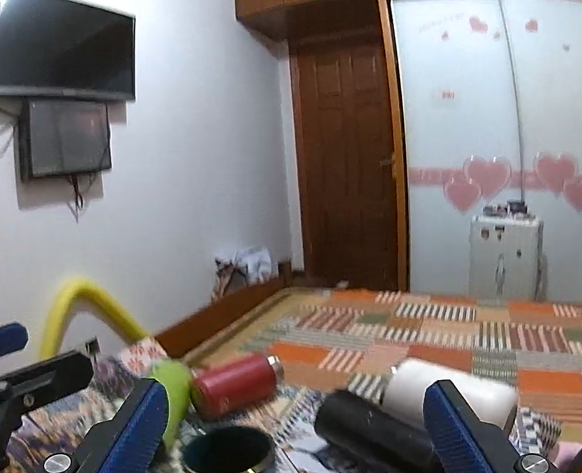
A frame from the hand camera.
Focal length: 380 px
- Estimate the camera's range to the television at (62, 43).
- That's 1.168 m.
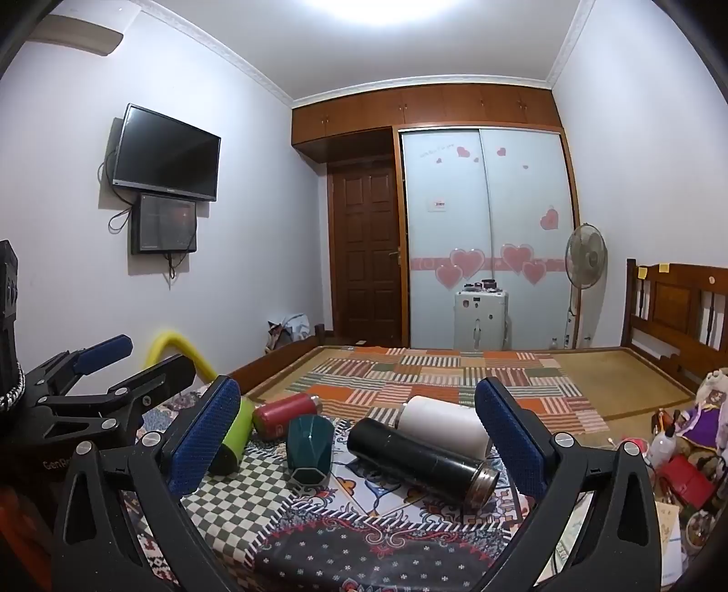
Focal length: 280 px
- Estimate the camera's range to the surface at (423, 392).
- That's 0.992 m.
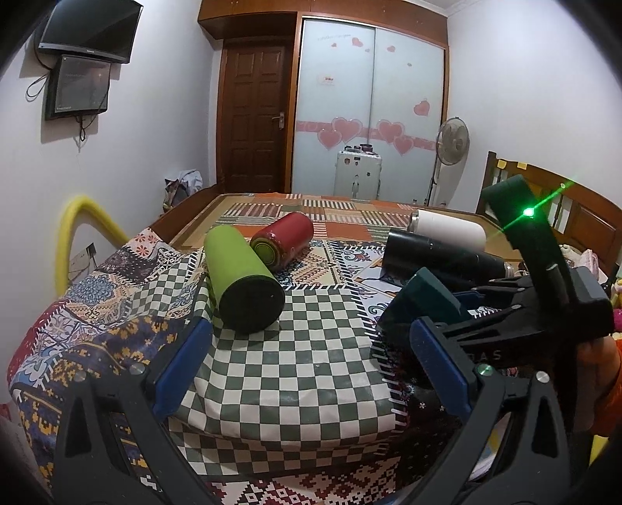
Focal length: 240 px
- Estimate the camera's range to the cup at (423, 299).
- That's 0.175 m.
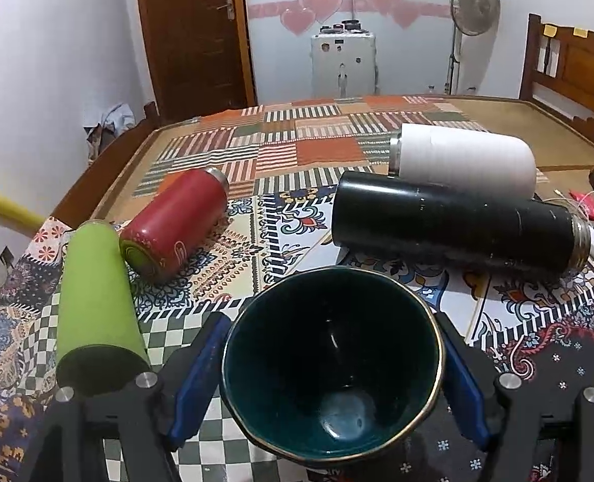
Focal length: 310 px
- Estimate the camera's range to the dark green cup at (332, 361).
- That's 0.137 m.
